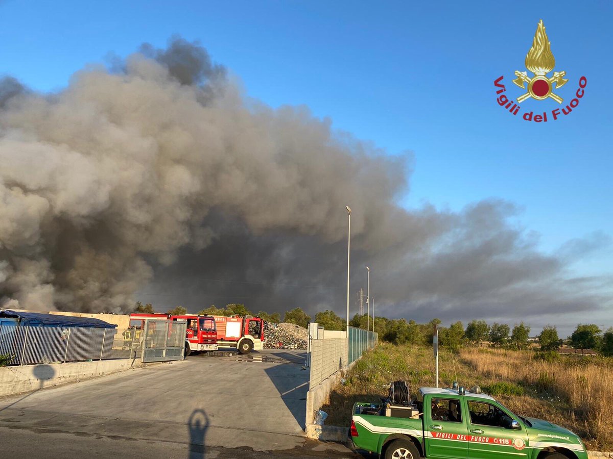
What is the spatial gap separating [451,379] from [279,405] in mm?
7648

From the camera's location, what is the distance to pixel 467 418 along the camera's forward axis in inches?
261

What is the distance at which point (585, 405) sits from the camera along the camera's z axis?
1114 cm

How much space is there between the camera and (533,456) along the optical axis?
6301 millimetres

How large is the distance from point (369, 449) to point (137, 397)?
331 inches

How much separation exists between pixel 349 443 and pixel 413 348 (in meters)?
36.8

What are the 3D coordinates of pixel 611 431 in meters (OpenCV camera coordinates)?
(6.45, 4.28, 8.69)

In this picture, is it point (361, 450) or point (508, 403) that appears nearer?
point (361, 450)

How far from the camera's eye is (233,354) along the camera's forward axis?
92.9ft

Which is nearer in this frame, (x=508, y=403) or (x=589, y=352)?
(x=508, y=403)

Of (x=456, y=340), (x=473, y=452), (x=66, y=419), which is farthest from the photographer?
(x=456, y=340)

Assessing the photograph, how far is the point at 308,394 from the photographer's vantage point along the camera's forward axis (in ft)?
31.2

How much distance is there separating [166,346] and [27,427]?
12029 mm

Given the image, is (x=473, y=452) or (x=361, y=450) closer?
(x=473, y=452)

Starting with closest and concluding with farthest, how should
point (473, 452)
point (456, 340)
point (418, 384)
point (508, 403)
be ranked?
point (473, 452)
point (508, 403)
point (418, 384)
point (456, 340)

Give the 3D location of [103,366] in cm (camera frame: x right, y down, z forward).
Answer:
(-794, 536, 1605)

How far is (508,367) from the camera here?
20469 mm

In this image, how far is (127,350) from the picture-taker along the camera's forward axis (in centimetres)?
1900

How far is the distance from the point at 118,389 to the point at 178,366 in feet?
19.4

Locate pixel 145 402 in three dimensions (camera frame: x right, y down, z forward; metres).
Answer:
(-4.58, 4.93, 11.70)

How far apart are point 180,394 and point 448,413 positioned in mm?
8884

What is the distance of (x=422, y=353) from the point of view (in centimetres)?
3397

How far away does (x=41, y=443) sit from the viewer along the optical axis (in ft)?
24.6
